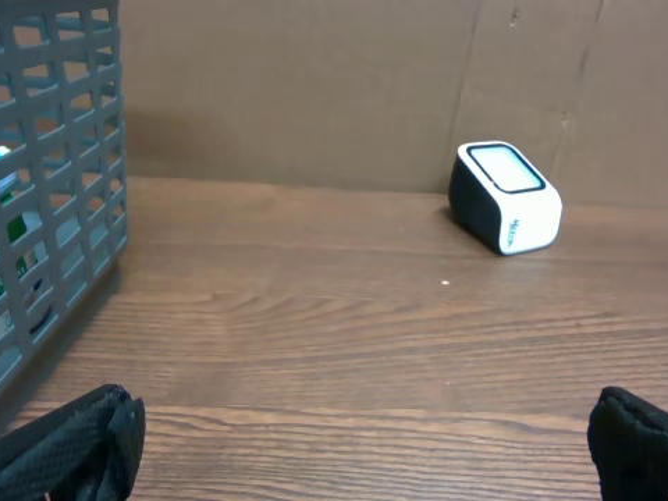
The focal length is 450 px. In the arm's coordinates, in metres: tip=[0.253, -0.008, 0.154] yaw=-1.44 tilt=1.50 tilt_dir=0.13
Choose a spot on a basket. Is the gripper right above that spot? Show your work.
Basket: at (17, 228)
Spot straight below the gripper: below the picture
Offset right in the picture ≈ -0.178 m
Offset up in the picture ≈ 0.150 m
Picture right, in the arm's axes = (cos(yaw), sin(yaw)) = (cos(-1.44), sin(-1.44)) = (0.130, -0.991)
Picture up, in the arm's axes = (-sin(yaw), cos(yaw)) = (0.991, 0.130)
Move = offset right · picture right + offset up · picture up = -0.178 · (0.130, -0.991) + 0.150 · (0.991, 0.130) = (0.126, 0.196) m
Goal = tip + move = (0.253, -0.008) + (0.126, 0.196) = (0.379, 0.188) m
Length of the move = √(0.126² + 0.196²) = 0.233 m
Lined up (within 0.02 m)? 0.233 ≥ 0.02, so no
